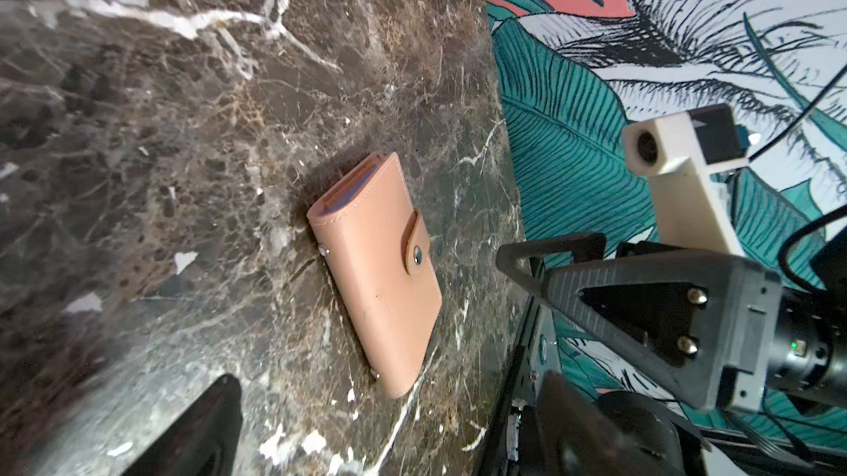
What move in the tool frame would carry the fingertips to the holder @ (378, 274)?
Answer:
0.2 centimeters to the left, 3.1 centimeters down, 8.1 centimeters forward
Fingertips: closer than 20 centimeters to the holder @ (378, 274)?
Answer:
yep
